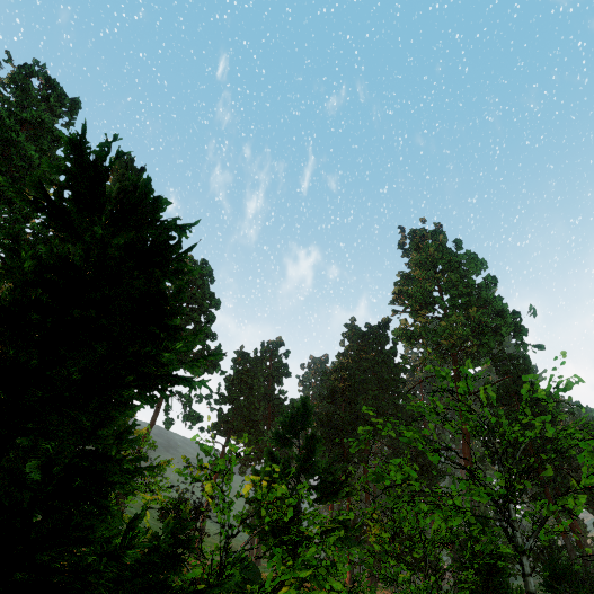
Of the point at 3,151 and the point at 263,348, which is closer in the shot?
the point at 3,151

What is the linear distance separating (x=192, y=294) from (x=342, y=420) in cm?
2175

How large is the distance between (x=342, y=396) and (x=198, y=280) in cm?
2242

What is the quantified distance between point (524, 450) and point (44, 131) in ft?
199

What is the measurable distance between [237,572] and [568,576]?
56.5ft

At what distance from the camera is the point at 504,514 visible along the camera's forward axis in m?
13.1

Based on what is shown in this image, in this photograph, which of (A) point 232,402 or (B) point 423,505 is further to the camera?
(A) point 232,402

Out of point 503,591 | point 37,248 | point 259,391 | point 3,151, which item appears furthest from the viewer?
point 259,391

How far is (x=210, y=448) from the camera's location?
932 centimetres

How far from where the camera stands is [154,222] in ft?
16.4

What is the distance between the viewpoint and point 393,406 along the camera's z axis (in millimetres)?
54560

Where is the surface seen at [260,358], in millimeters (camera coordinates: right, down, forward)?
(-5629, 9881, 55994)

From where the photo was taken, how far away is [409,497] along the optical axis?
1414 centimetres

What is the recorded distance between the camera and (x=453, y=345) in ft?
171

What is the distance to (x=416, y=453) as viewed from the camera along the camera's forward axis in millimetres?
53187

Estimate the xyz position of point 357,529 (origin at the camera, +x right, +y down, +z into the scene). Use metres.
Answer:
(3.40, 13.00, 19.40)

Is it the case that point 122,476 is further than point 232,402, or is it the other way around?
point 232,402

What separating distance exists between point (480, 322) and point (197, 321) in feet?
116

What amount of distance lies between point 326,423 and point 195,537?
38.6 m

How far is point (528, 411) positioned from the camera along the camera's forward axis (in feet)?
43.6

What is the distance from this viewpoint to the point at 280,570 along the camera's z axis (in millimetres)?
7072

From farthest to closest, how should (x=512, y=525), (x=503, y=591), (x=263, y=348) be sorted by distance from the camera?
(x=263, y=348) > (x=503, y=591) > (x=512, y=525)

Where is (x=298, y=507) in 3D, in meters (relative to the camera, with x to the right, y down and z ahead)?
(0.07, 12.27, 20.26)
